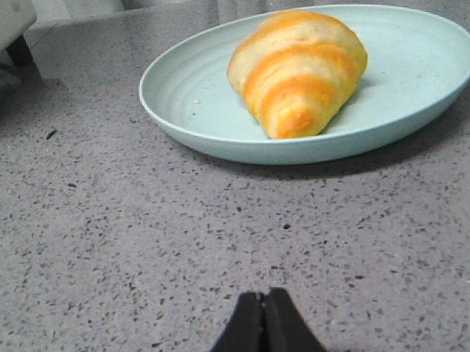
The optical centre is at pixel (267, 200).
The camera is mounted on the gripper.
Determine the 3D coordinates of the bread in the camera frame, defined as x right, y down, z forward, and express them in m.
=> (0.015, -0.069, 0.243)
